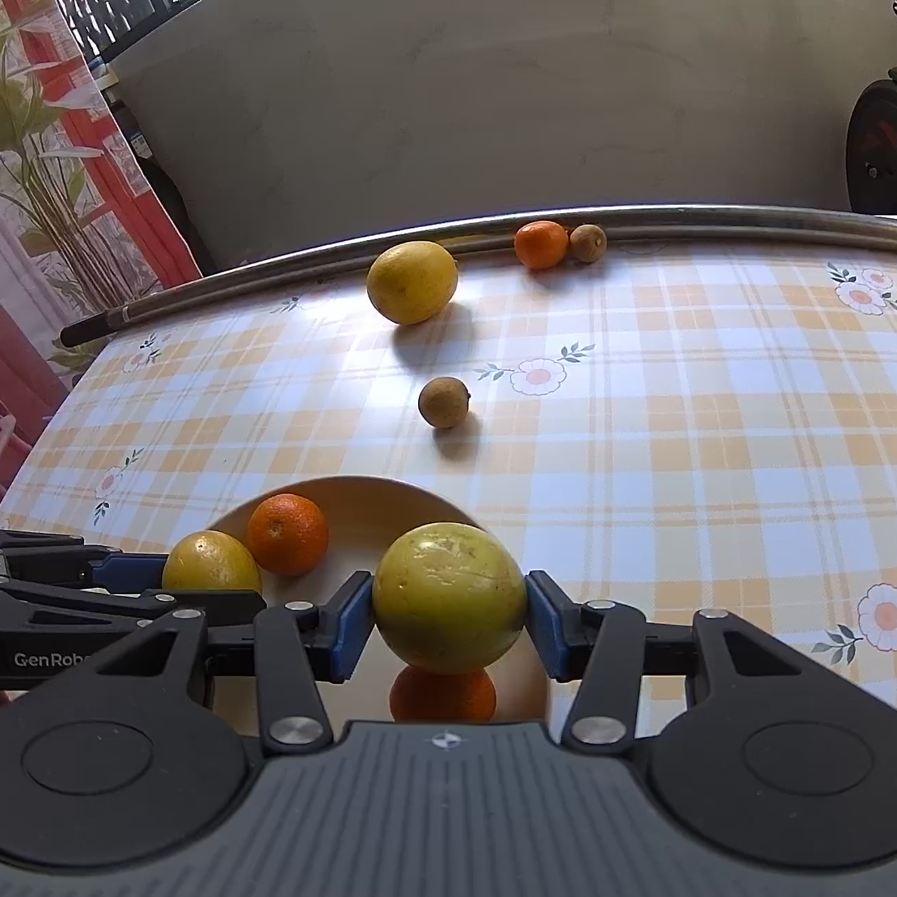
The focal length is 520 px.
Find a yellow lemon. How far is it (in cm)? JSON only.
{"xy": [448, 586], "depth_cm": 11.9}
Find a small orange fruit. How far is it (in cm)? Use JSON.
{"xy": [286, 528], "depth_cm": 21.7}
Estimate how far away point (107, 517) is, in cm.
31.2
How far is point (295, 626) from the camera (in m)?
0.087
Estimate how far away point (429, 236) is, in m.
0.390
